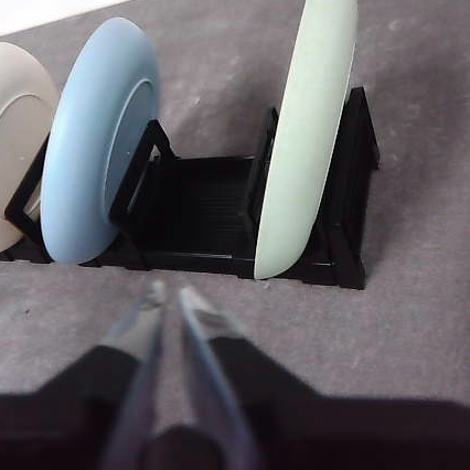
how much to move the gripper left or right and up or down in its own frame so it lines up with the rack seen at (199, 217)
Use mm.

Right by 24 millimetres, then down by 101 millimetres.

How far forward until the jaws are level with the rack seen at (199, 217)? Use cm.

~29.6 centimetres.

